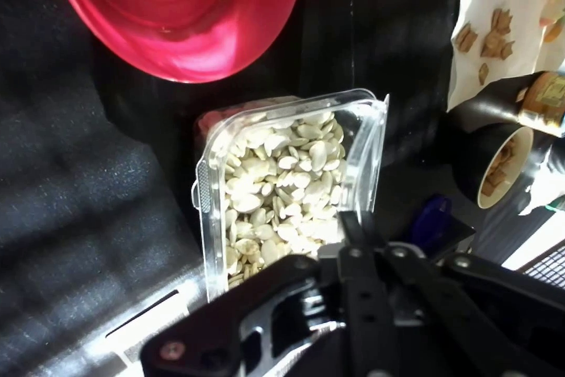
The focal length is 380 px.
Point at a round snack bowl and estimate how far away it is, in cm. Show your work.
Pixel: (482, 145)
Edges: (465, 194), (513, 124)
Size in pixels = √((513 − 465)² + (194 − 124)²) = 85 px
Physical size ≈ 10.1 cm
Distance = focal length × physical size / size in pixels = 380 × 10.1 / 85 = 45.2 cm
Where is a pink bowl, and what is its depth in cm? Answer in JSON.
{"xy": [191, 41], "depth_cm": 22.2}
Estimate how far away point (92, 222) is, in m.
0.25
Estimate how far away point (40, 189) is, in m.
0.22
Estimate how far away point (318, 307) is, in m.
0.12
